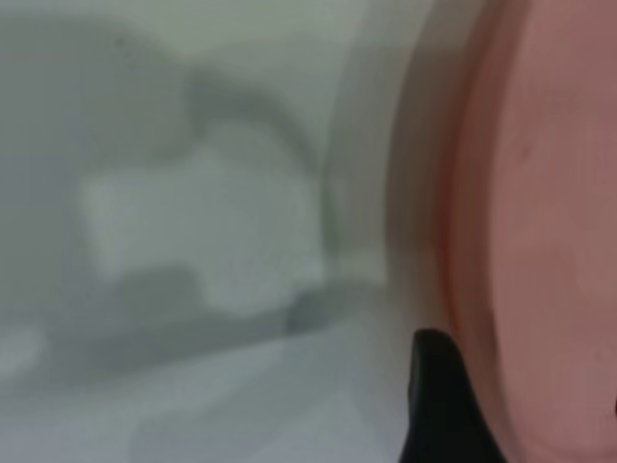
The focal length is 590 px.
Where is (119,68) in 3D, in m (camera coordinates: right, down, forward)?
(-0.036, -0.031, 0.110)

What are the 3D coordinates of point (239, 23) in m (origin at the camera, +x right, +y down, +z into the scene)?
(-0.016, -0.044, 0.122)

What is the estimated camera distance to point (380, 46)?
0.468ft

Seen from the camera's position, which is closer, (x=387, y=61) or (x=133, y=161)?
(x=133, y=161)

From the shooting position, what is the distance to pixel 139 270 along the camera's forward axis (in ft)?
0.386

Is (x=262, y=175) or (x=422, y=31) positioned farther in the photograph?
(x=422, y=31)

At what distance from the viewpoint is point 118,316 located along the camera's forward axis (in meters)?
0.117

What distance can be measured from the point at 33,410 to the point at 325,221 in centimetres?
7.2

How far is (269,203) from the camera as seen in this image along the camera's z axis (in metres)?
0.131

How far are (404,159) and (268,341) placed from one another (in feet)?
0.187

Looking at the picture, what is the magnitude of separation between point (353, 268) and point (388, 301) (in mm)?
15

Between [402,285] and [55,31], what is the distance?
9.9cm

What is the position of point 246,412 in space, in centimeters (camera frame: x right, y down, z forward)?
(-1.6, 4.0, 13.6)

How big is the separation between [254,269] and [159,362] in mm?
28

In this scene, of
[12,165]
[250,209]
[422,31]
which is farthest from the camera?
[422,31]

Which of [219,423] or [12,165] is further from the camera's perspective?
[219,423]

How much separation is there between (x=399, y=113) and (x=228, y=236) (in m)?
0.055

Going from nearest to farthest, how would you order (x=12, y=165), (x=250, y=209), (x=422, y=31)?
(x=12, y=165), (x=250, y=209), (x=422, y=31)

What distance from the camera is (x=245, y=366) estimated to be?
5.30 inches

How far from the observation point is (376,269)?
0.151 m

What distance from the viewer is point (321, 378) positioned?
0.146 m

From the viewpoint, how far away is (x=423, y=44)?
14.9cm

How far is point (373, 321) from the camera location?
152 mm
